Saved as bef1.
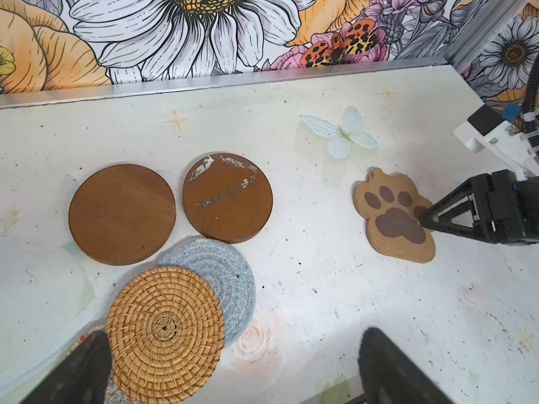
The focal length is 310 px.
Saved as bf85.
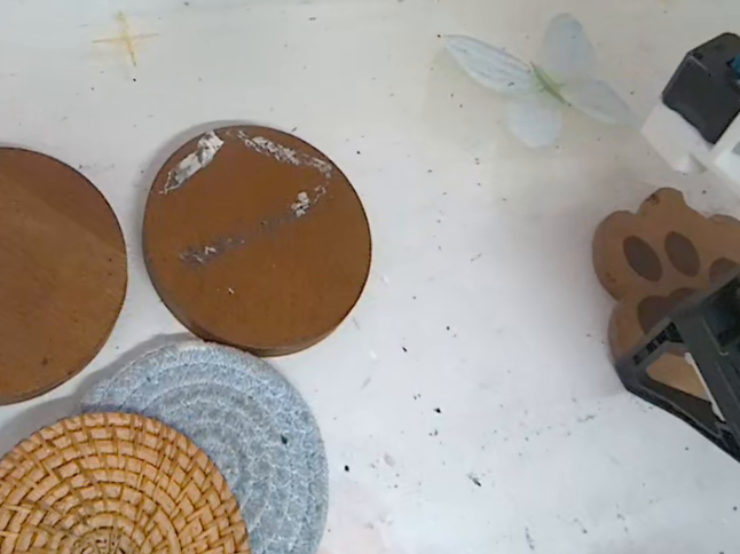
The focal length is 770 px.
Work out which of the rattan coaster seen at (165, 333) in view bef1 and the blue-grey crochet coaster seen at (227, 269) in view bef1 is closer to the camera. The nearer one is the rattan coaster.
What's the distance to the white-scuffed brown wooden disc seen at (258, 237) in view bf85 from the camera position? Depth: 36.3 cm.
